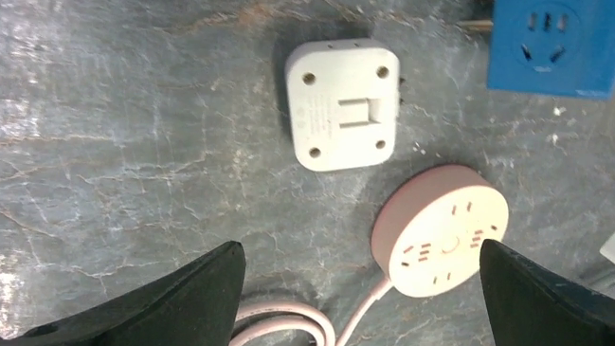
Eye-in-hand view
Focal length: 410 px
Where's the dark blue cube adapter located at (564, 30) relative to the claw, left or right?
Right
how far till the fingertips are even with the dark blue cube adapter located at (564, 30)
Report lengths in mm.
91 millimetres
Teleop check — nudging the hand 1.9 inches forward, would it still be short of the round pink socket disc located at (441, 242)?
Yep
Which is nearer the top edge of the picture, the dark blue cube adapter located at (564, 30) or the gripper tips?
The dark blue cube adapter located at (564, 30)
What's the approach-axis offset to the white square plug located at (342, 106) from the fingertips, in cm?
8.3 centimetres
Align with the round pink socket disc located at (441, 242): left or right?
Right
